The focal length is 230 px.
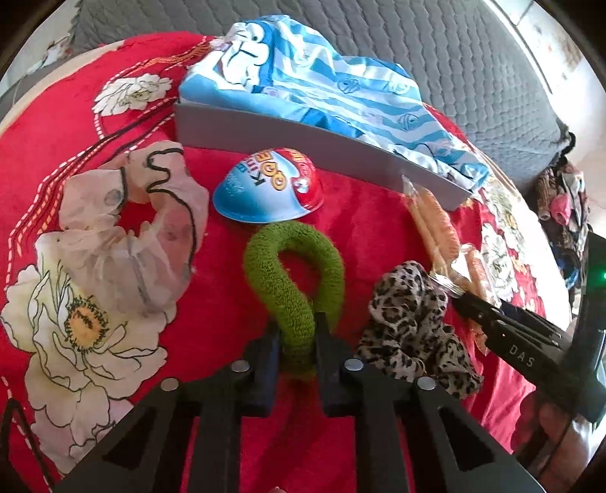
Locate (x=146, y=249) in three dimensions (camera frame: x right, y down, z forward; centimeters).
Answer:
(-7.2, -0.5, 9.4)

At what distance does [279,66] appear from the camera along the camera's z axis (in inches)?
9.47

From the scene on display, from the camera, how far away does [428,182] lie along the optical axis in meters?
0.194

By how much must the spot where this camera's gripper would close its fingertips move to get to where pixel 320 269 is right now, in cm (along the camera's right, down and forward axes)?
(1.2, -2.9, 0.2)

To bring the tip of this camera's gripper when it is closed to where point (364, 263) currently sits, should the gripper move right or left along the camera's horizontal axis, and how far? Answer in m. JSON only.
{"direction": "right", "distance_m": 0.043}

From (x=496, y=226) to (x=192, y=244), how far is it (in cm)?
37.8

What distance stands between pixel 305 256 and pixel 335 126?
10.6 centimetres

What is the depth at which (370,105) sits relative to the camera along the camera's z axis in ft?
0.938

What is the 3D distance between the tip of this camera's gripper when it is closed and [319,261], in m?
0.036

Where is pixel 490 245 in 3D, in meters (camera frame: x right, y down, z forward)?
(0.237, -0.018, 0.219)

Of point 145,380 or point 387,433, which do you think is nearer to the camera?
point 387,433

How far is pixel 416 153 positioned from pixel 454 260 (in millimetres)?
107

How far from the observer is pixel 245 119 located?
0.142 m

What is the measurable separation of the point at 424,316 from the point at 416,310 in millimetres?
11

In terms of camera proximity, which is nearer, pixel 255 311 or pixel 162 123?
pixel 255 311

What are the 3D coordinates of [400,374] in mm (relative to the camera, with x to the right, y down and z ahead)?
(50, 56, 97)

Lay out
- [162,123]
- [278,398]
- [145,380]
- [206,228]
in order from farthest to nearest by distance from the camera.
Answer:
[162,123] > [206,228] > [278,398] > [145,380]

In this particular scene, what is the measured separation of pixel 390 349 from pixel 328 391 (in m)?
0.053

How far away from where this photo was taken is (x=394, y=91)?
269 millimetres

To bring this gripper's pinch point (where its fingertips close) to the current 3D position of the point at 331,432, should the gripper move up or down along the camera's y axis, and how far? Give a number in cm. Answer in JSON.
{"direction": "down", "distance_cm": 5.4}

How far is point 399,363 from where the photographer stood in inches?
3.93

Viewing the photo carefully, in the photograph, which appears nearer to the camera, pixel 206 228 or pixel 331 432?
pixel 331 432

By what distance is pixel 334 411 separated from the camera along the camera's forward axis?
0.209 feet

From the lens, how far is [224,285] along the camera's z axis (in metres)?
0.120

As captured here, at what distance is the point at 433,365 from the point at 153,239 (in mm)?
173

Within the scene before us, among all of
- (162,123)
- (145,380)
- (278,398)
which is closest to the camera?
(145,380)

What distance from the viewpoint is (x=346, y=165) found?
0.182m
